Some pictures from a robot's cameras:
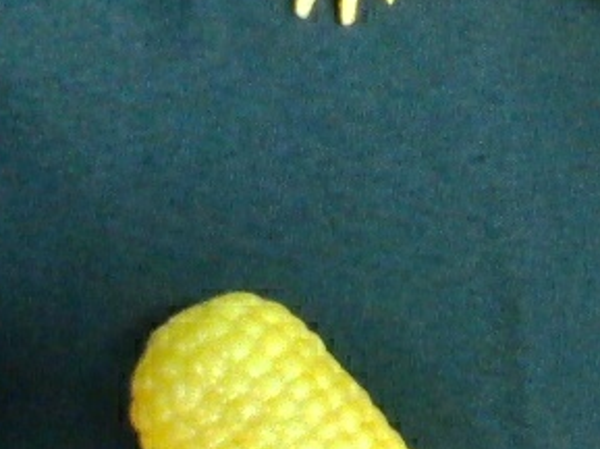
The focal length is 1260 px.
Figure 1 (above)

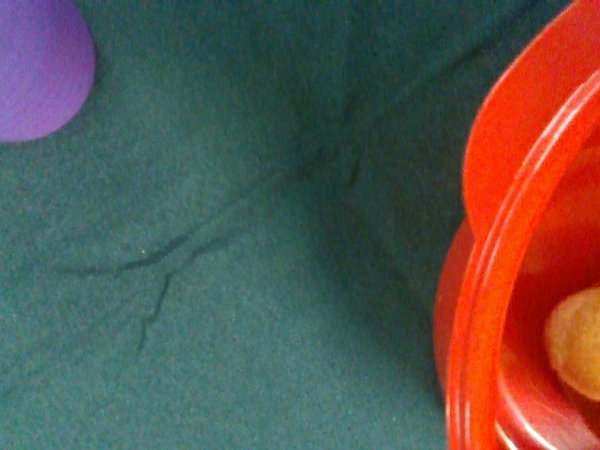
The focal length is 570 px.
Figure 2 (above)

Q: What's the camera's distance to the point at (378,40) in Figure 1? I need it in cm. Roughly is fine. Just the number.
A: 23
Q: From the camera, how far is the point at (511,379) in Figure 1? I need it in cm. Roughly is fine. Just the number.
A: 22
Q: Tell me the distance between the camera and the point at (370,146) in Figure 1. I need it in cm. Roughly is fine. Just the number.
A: 23
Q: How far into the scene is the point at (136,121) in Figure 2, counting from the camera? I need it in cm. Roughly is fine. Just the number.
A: 21
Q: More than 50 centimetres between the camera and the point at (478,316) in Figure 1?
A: No.
